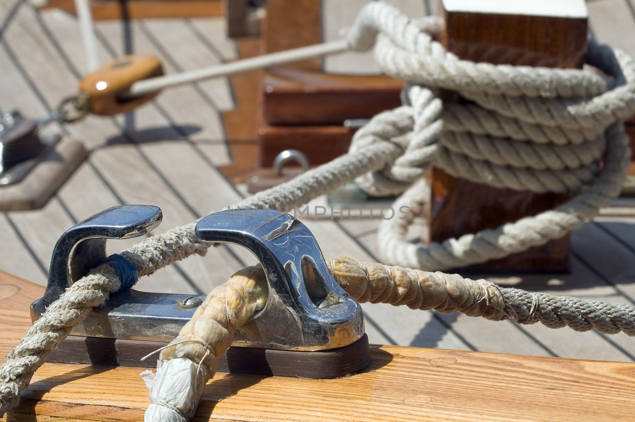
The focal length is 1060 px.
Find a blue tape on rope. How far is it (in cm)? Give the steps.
Position in the image: (123, 270)
Endpoints: (112, 254), (133, 285)
Apparent span = √((133 - 112)² + (285 - 254)²) = 37 px
Real span ≈ 2.7 cm
Depth = focal length × real span / apparent span = 1060 × 2.7 / 37 = 77.4 cm
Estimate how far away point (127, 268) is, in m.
0.77
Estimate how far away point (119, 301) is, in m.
0.76
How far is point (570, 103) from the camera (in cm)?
99.3
